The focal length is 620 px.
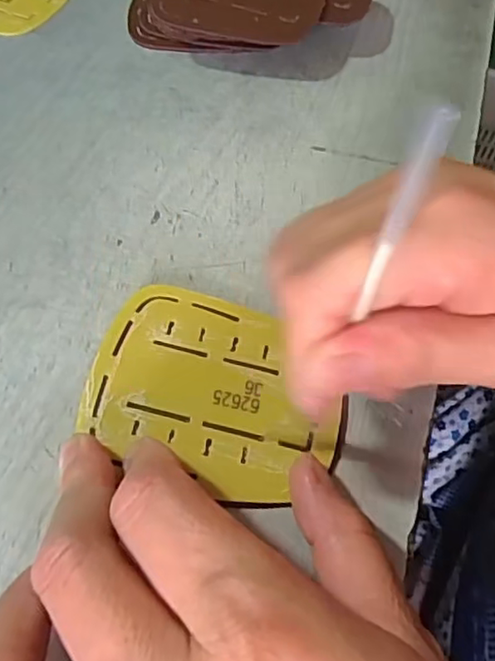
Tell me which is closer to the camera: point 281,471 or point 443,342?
point 443,342

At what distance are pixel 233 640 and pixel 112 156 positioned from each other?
20.7 cm

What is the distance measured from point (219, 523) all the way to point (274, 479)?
58 millimetres

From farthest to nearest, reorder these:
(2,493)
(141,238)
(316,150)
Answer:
(316,150), (141,238), (2,493)

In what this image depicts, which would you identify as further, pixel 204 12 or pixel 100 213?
pixel 204 12

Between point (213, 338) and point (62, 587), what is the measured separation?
0.100m

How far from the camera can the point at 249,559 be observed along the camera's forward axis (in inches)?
5.55

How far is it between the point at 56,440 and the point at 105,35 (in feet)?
0.732

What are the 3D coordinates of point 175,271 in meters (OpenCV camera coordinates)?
(-0.029, -0.024, 0.244)

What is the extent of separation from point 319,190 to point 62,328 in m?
0.124

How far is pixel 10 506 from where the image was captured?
0.644ft

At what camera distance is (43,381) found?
0.710 ft

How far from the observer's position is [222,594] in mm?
136

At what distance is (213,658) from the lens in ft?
0.428

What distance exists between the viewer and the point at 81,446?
0.635 feet

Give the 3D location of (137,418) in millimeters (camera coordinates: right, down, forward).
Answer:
(-36, 28, 210)

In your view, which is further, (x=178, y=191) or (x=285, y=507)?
(x=178, y=191)

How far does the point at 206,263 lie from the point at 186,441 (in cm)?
7.4

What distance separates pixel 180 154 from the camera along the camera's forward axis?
27.5 cm

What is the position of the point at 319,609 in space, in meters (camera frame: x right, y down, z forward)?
(0.015, 0.057, 0.136)

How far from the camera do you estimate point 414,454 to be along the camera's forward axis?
0.213 meters

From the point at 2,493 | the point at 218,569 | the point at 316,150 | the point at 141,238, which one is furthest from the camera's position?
the point at 316,150

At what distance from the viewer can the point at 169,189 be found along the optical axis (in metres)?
0.264
